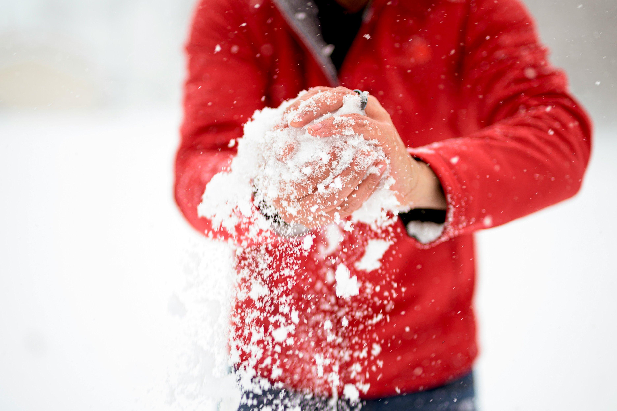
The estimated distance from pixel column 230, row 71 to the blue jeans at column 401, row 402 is 0.520 metres.
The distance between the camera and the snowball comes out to 0.417 metres.
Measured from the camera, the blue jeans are 0.560 metres away.
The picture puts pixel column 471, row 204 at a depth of 0.433 metres.
